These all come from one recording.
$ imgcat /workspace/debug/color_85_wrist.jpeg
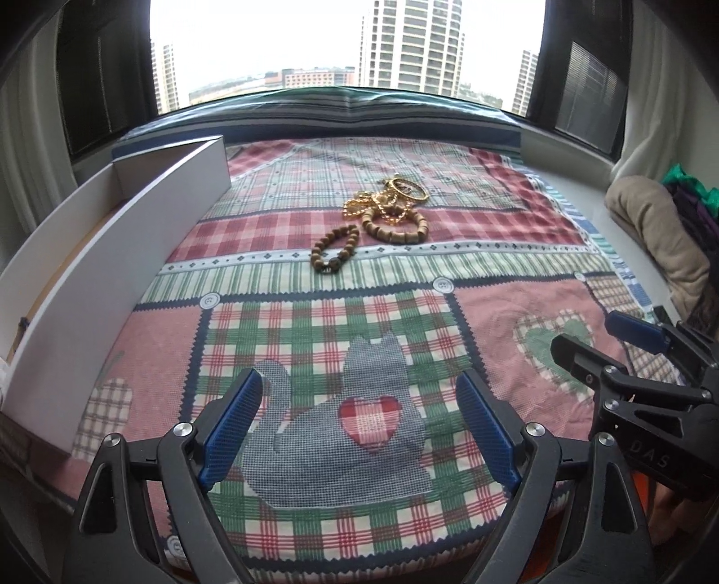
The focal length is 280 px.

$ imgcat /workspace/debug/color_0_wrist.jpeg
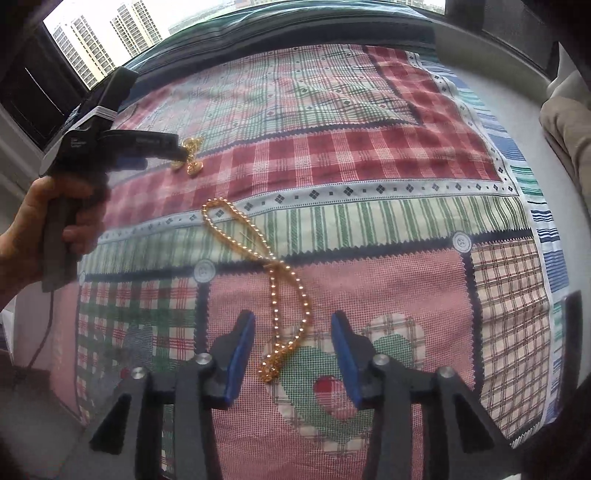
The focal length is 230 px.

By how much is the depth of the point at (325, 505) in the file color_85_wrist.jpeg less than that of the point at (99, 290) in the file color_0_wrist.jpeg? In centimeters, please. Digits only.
7.9
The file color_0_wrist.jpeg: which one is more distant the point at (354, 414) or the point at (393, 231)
point at (393, 231)
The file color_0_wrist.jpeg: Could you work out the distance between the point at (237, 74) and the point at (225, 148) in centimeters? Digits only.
24.3
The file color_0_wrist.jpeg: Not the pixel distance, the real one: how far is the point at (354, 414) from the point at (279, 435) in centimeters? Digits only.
6.2
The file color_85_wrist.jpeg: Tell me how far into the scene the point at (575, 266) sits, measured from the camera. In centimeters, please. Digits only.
32.6
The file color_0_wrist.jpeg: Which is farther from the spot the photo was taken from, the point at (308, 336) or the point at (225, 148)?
point at (225, 148)
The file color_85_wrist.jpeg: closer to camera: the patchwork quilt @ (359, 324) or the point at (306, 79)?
patchwork quilt @ (359, 324)
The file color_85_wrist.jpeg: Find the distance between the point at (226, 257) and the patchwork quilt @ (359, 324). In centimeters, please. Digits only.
17.7
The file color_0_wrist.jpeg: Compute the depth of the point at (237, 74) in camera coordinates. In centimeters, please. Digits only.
33.9
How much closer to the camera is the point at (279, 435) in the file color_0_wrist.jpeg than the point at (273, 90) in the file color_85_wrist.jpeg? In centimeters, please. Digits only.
45.9
